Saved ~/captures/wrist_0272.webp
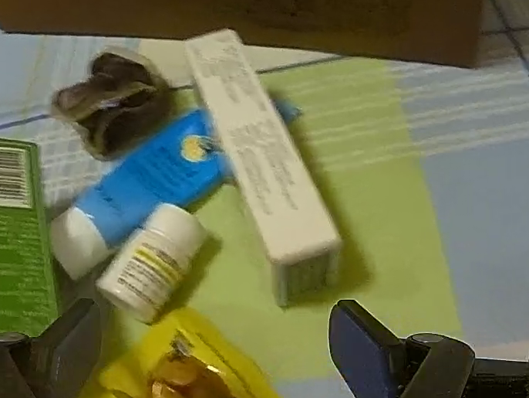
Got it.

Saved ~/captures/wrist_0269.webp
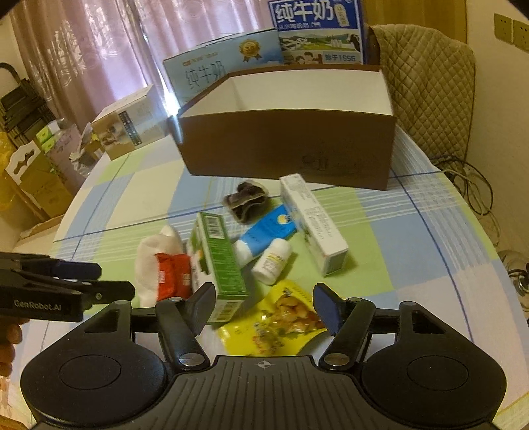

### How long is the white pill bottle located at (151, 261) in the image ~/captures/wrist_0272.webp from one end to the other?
around 0.051 m

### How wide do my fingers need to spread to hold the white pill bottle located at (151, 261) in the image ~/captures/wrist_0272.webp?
Probably around 0.030 m.

